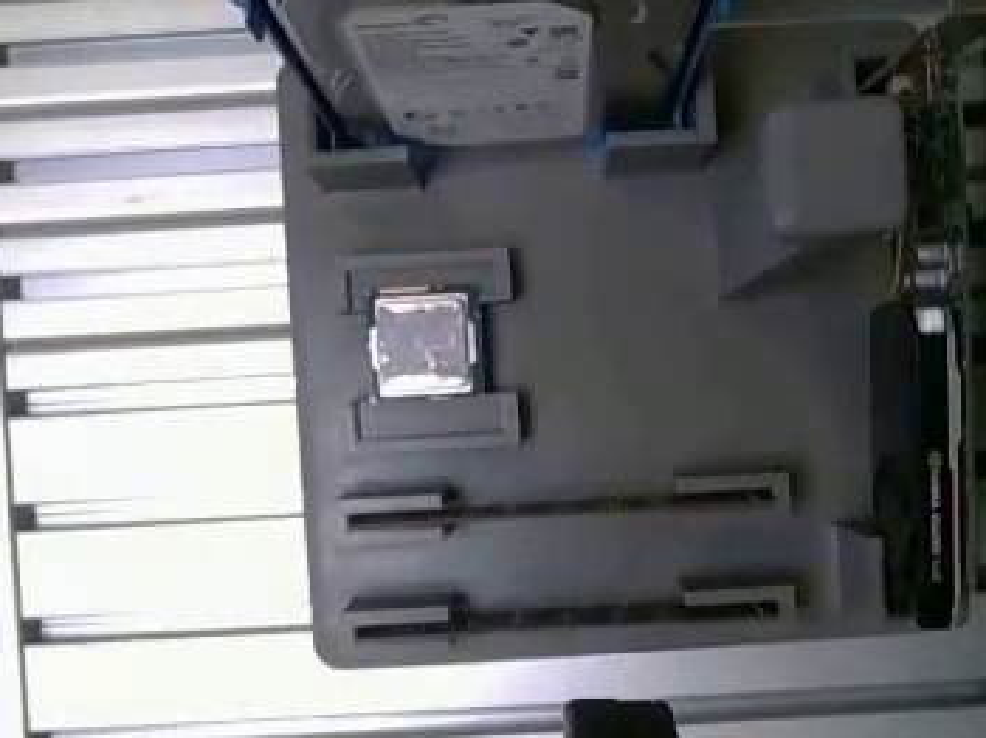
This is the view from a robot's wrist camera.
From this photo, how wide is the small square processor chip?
3.4 centimeters
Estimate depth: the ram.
37.0 centimeters
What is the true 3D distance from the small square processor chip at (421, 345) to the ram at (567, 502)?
7.1 centimeters
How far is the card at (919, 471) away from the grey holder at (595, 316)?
11.8 centimeters
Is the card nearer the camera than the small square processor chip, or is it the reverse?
the card
